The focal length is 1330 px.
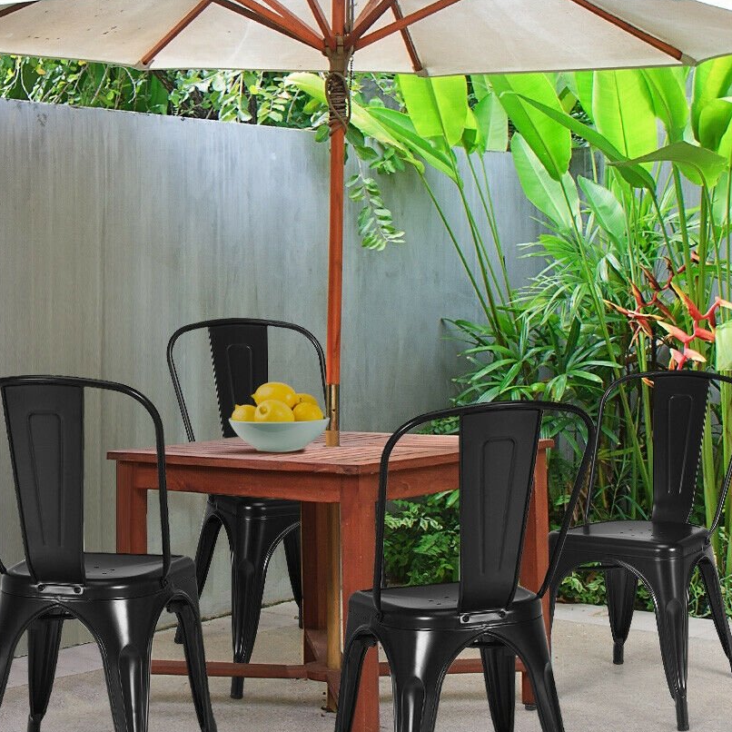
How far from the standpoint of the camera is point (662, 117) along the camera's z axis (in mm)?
4845

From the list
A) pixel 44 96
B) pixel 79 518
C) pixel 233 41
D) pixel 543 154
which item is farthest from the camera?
pixel 44 96

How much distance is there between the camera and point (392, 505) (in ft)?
18.5

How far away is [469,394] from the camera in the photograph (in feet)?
19.9

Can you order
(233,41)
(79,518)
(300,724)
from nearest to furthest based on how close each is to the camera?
1. (79,518)
2. (300,724)
3. (233,41)

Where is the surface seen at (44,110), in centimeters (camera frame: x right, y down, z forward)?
(-106, -85, 438)

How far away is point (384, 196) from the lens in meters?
5.79

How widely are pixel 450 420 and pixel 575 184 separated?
1.21 metres

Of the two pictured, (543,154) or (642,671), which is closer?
(642,671)

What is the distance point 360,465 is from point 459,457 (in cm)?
28

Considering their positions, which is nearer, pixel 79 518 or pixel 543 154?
pixel 79 518

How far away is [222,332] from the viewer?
14.5 feet

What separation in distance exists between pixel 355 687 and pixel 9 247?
2.02 metres

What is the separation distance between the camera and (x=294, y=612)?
510cm

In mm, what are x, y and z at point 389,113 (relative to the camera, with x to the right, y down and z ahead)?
(91, -1001, 5260)

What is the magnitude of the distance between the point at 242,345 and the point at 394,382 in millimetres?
1524

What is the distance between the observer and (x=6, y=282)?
14.0ft

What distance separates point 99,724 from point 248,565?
0.69 m

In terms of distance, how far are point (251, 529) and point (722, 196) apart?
2.23 m

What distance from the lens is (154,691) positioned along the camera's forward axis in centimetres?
394

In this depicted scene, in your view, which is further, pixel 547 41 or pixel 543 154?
pixel 543 154

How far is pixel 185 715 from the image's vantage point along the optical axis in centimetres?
370

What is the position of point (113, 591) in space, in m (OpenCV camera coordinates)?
(-0.56, 0.50, 2.96)
